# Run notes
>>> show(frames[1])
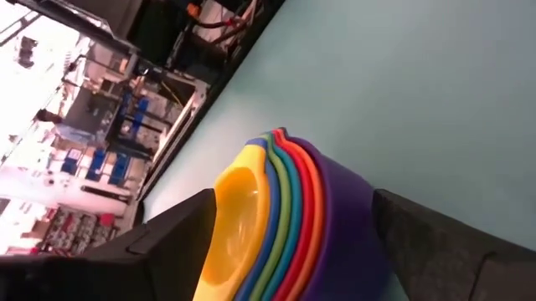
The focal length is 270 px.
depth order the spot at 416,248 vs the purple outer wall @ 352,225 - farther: The purple outer wall @ 352,225.
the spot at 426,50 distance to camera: 0.14 meters.
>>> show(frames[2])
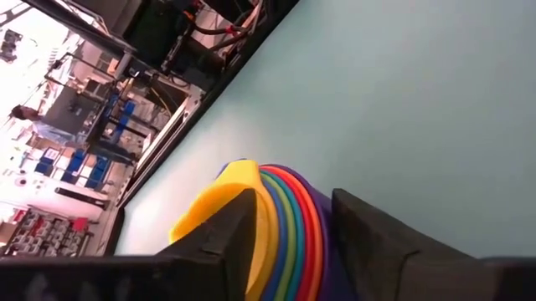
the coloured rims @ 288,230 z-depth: 0.09 meters.
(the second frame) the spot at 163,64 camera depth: 0.37 meters.
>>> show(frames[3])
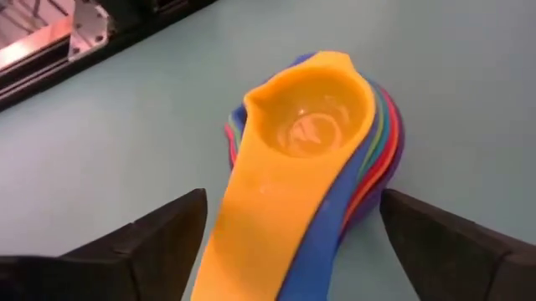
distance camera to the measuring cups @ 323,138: 0.12 meters.
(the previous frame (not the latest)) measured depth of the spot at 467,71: 0.11 meters.
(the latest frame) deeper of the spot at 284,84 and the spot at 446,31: The spot at 446,31.
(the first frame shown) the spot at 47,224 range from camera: 4.32 meters.
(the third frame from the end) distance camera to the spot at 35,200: 4.32 meters.
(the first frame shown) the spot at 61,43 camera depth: 3.78 meters.
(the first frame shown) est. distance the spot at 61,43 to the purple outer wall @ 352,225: 4.98 meters.
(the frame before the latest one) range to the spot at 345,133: 0.15 meters.
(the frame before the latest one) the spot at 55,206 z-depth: 4.44 meters.
